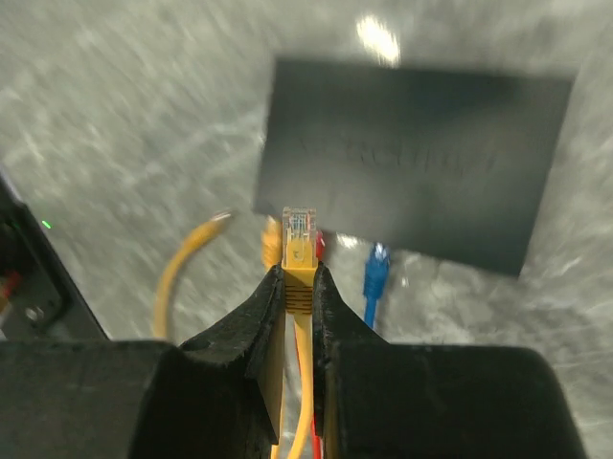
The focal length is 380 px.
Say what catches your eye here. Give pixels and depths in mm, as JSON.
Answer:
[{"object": "switch", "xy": [412, 173], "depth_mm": 212}]

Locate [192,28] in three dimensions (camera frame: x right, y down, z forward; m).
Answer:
(-0.092, -0.150, 0.281)

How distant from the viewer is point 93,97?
0.33m

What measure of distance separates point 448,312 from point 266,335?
17.4 cm

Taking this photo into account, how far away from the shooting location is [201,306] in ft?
0.99

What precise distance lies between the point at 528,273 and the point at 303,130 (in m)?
0.16

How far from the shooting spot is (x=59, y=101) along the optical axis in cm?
34.6

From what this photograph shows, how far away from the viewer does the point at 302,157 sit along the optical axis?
0.792 feet

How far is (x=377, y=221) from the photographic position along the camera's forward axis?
0.750 feet

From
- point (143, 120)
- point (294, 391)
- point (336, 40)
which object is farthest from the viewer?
point (143, 120)

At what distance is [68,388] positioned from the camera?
0.03 meters

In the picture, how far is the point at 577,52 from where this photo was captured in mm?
190

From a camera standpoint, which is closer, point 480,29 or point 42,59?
point 480,29

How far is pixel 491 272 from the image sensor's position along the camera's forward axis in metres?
0.20

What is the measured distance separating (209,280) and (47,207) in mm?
203

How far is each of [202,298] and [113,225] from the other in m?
0.11

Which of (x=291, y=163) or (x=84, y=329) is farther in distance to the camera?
(x=84, y=329)

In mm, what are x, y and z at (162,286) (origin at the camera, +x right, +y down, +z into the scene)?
(-127, 50, 316)
